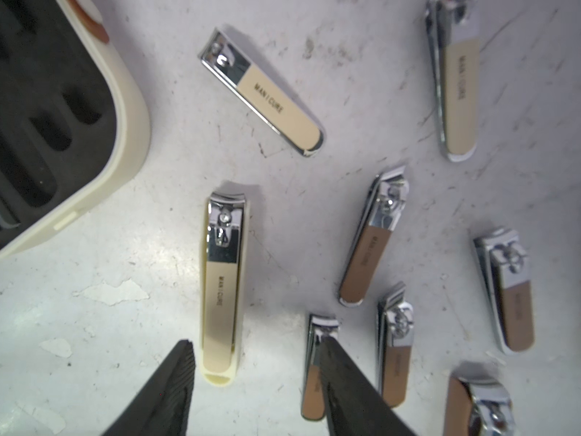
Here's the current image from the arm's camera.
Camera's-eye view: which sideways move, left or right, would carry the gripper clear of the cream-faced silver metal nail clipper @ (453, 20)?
left
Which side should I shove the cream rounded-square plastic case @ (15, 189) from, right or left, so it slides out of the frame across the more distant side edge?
left
